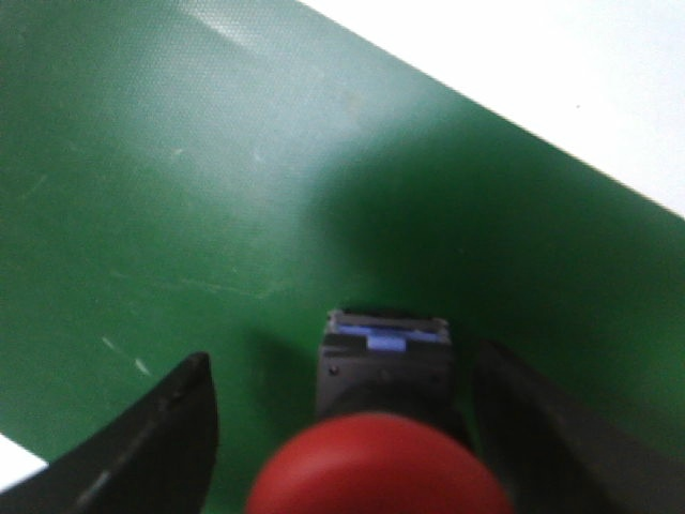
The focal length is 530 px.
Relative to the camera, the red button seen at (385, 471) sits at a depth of 0.076 m.
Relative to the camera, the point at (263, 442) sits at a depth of 0.149 m.
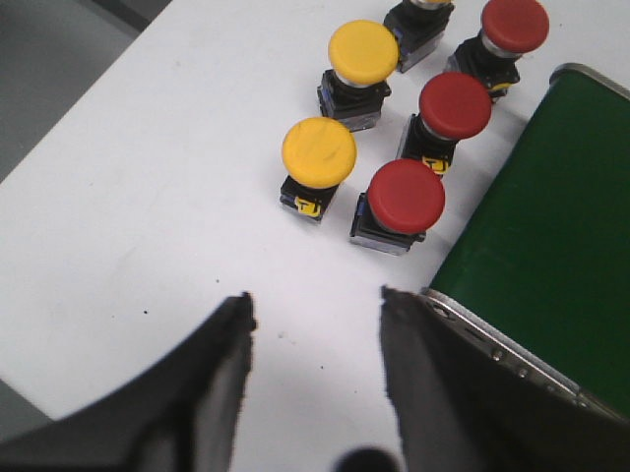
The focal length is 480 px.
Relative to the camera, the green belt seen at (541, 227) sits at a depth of 0.245 m.
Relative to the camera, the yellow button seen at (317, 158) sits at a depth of 0.241 m.
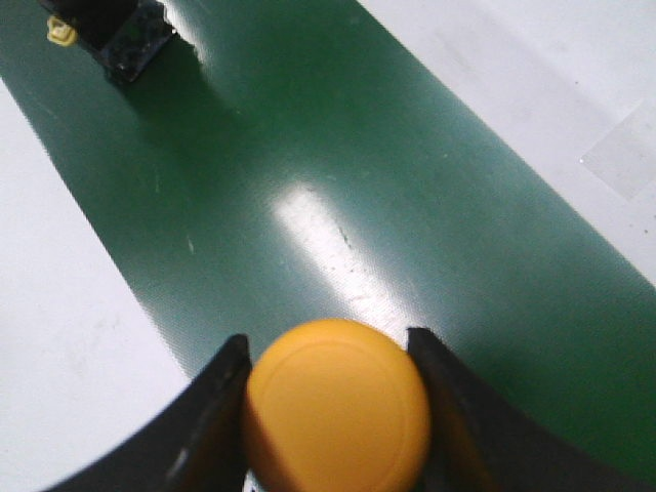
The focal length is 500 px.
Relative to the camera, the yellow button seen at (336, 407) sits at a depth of 0.094 m.
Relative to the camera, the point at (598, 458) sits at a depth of 0.157 m.
